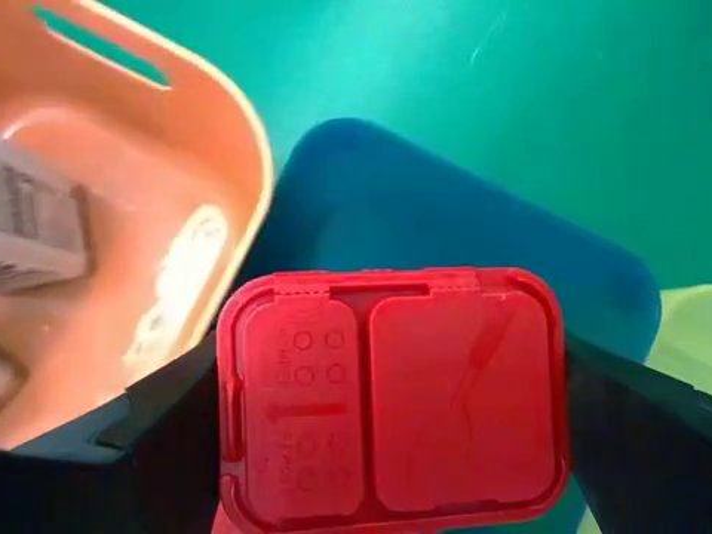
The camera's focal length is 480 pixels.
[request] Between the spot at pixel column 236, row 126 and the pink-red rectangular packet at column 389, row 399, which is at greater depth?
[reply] That's the spot at pixel column 236, row 126.
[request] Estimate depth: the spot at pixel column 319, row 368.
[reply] About 8.1 centimetres from the camera.
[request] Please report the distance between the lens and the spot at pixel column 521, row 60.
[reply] Depth: 23.6 centimetres.
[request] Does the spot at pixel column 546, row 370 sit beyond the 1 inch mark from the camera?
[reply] yes
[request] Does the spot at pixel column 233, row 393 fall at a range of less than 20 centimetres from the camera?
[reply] yes
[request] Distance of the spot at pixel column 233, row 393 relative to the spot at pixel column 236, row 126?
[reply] Around 9.2 centimetres, point to point.
